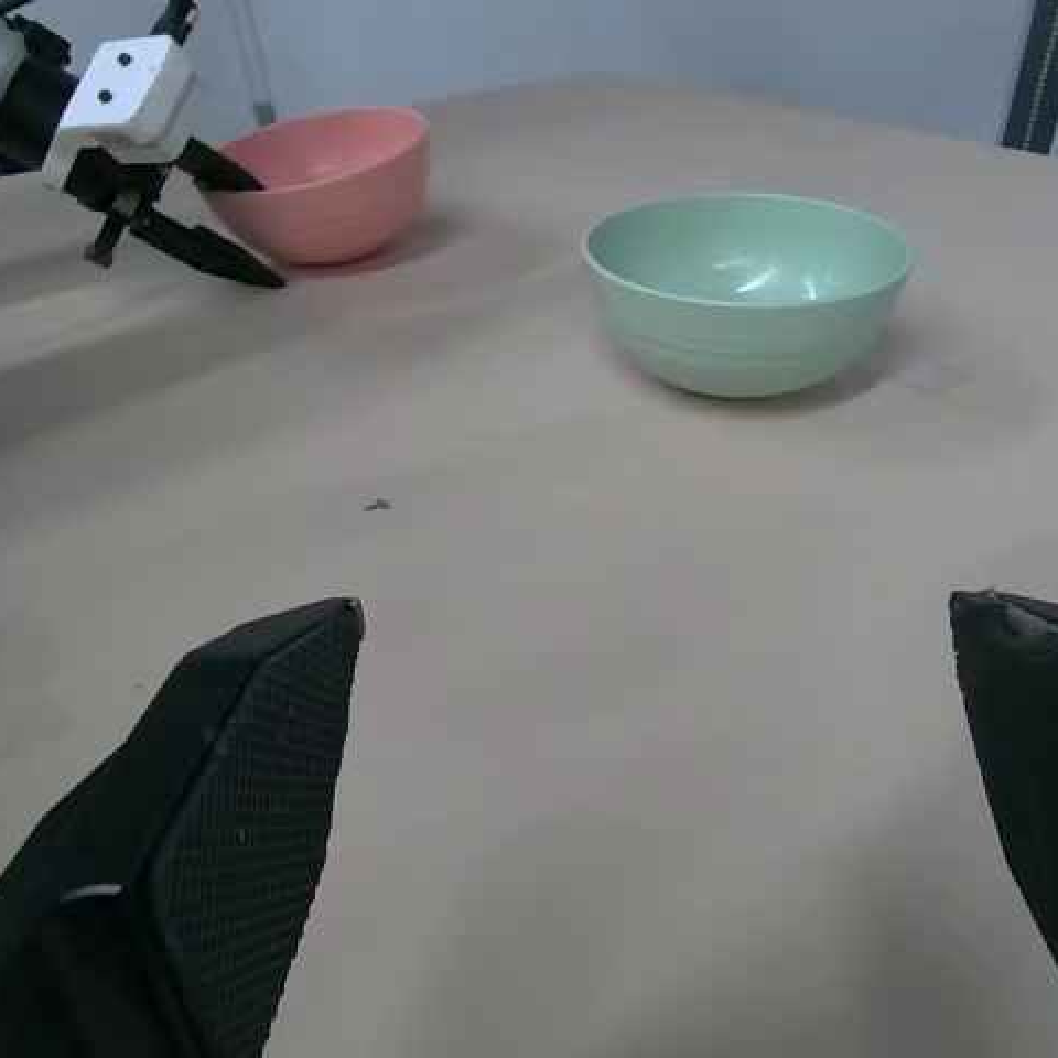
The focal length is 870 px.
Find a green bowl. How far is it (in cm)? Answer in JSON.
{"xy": [717, 265], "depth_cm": 38.8}
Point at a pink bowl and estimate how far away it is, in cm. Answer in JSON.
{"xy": [351, 197], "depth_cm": 43.1}
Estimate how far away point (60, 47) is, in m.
0.385
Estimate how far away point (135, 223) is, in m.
0.405
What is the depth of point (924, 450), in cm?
31.5
